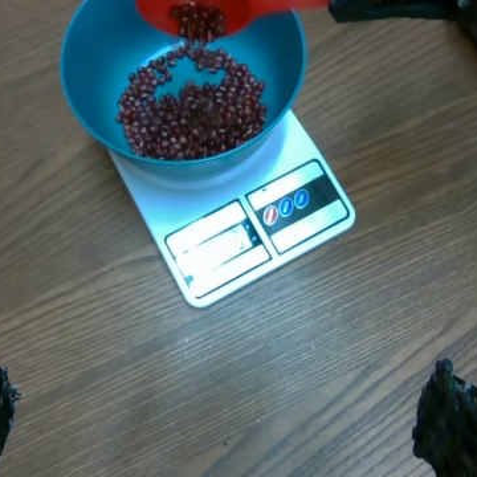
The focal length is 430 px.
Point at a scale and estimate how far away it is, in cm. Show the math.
Pixel: (236, 220)
Opposite edges: (152, 233), (316, 146)
Size in the image = √((316 - 152)² + (233 - 146)²) = 186 px
Actual size ≈ 15.2 cm
Distance from the camera = focal length · actual size / size in the image = 430 · 15.2 / 186 = 35.1 cm
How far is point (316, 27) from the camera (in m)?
0.419
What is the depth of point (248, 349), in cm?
33.6
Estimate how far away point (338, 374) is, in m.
0.328
